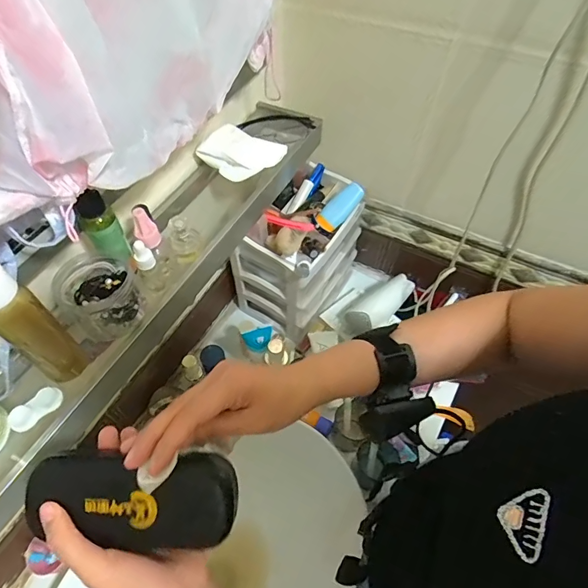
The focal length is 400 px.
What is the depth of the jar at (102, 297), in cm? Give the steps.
Endpoints: (52, 297), (140, 297)
Physical size ≈ 9.7 cm
Size in pixels = 140 - 52 = 88 px
Depth = focal length × physical size / size in pixels = 400 × 9.7 / 88 = 44.1 cm
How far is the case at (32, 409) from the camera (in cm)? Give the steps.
Endpoints: (9, 427), (61, 391)
Physical size ≈ 6.5 cm
Size in pixels = √((61 - 9)² + (427 - 391)²) = 63 px
Depth = focal length × physical size / size in pixels = 400 × 6.5 / 63 = 41.3 cm
